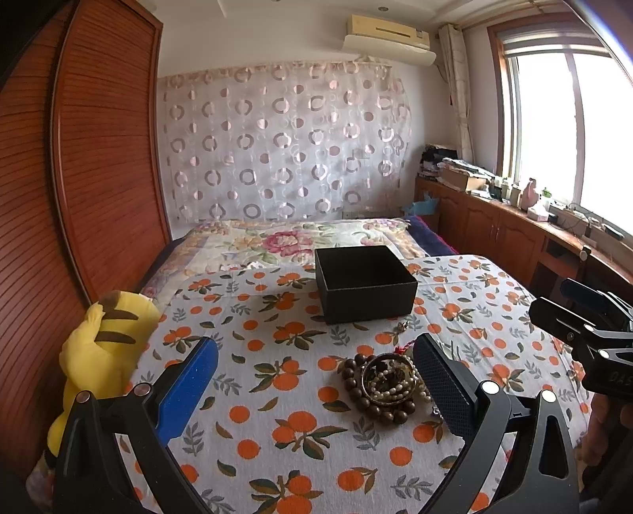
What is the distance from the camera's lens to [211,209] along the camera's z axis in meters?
2.070

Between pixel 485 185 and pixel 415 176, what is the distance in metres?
0.795

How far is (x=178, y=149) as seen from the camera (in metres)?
1.750

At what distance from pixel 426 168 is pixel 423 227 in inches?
41.37

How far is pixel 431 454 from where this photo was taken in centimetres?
15.5

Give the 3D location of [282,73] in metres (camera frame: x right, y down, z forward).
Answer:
(-0.288, -1.686, 1.586)

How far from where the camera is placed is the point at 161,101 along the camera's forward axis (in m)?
1.481

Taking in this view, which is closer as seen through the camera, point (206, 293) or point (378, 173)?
point (206, 293)

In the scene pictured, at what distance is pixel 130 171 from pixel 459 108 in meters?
2.465

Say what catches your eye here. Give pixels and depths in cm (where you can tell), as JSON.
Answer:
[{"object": "open black box", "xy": [364, 283]}, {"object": "orange-print cloth", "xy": [277, 427], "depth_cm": 19.3}]

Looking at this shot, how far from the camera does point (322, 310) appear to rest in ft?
1.155

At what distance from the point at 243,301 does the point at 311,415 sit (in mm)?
221

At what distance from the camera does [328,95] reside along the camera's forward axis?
68.11 inches

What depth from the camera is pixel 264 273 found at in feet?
1.489

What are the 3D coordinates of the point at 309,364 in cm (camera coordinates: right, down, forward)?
(-0.7, 11.0, 26.5)

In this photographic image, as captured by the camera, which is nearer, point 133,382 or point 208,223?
point 133,382

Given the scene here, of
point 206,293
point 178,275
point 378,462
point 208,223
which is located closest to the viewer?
point 378,462

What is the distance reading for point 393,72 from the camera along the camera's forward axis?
1.630 meters
